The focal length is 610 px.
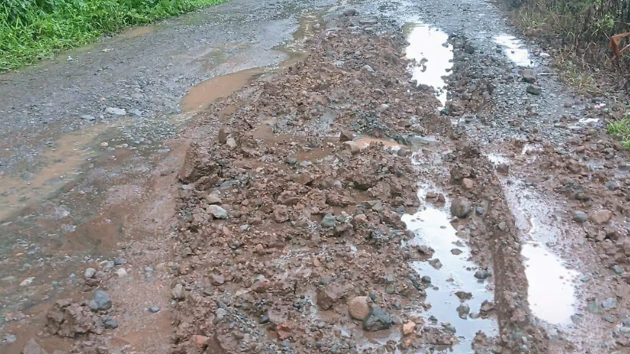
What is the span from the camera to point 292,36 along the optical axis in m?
7.58

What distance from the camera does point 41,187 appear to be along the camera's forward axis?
369 cm

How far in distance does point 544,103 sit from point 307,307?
3.45 meters

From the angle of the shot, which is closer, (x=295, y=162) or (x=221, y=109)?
(x=295, y=162)

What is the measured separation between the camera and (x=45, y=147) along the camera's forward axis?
4218 mm

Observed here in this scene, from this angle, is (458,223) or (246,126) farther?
(246,126)

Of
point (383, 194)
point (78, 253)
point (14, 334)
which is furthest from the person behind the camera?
point (383, 194)

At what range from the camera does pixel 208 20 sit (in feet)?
27.5

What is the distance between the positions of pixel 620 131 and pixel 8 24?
599 centimetres

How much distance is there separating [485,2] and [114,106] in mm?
7449

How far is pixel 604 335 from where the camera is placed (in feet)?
8.78

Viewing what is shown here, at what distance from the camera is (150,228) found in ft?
11.0

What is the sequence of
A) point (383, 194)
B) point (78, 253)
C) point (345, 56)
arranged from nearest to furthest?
point (78, 253) < point (383, 194) < point (345, 56)

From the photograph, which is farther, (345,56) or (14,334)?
(345,56)

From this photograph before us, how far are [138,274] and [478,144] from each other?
8.83 ft

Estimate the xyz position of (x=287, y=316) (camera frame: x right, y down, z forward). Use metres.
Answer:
(-0.12, 0.62, 2.70)

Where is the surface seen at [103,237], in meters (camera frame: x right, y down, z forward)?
(-1.14, 0.33, 3.26)

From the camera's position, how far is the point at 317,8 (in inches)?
375

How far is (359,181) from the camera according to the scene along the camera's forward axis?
3805mm

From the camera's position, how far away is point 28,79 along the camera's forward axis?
551 cm

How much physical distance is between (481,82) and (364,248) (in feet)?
10.2

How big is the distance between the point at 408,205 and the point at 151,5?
19.9ft

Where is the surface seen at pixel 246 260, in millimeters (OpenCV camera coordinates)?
(-349, 424, 3071)
